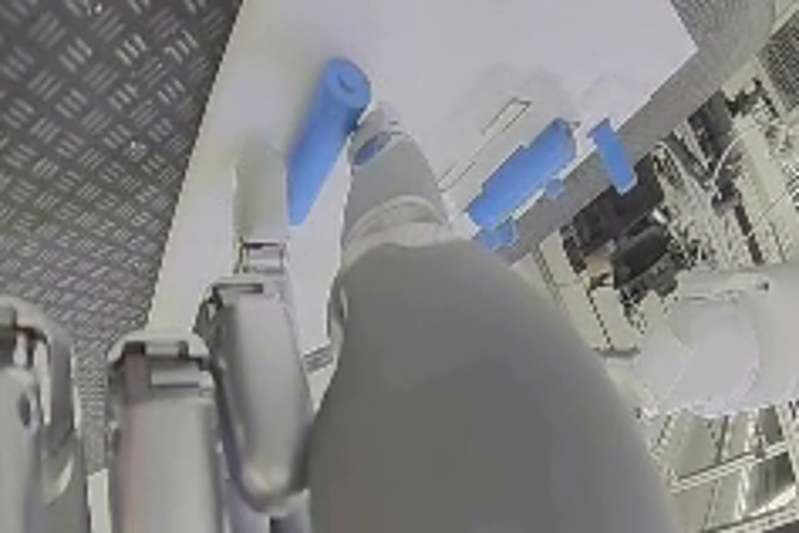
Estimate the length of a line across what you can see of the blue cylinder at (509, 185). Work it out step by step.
True size ≈ 6.3 cm
Endpoints: (471, 218), (572, 134)
Apparent size = sqrt((572 - 471)^2 + (218 - 134)^2) = 131 px
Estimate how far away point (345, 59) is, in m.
0.12
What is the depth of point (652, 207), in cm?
148.9
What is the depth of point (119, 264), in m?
0.15
